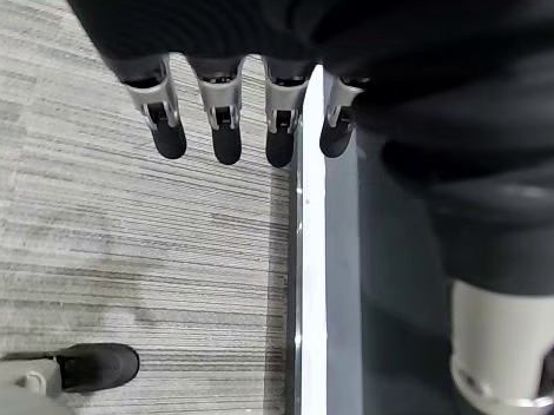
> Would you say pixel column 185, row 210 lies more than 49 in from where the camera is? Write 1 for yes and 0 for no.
0
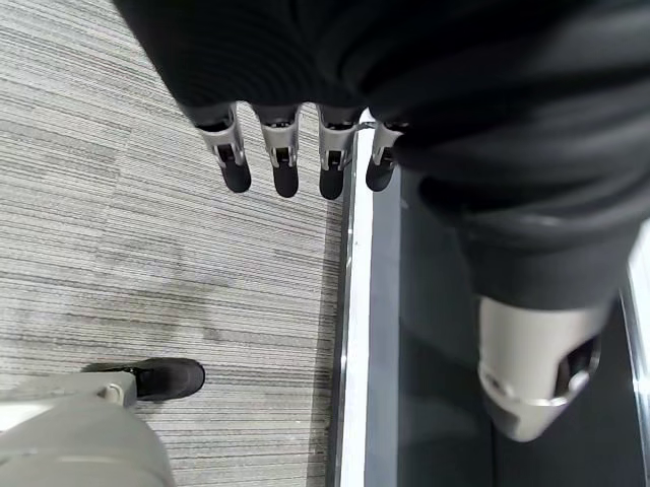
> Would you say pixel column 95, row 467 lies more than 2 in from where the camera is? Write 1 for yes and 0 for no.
1
